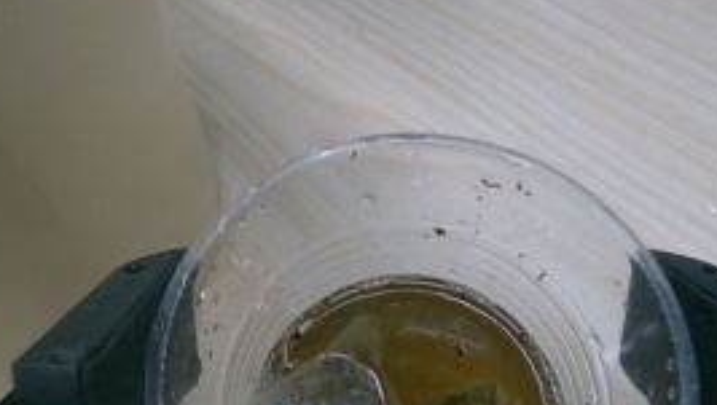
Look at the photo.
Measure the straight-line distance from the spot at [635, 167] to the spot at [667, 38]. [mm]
74

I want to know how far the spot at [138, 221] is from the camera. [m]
0.147

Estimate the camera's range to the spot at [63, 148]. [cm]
11.3

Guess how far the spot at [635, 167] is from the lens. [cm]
20.6

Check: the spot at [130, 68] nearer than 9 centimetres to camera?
No.

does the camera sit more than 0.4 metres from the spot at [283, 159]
No.

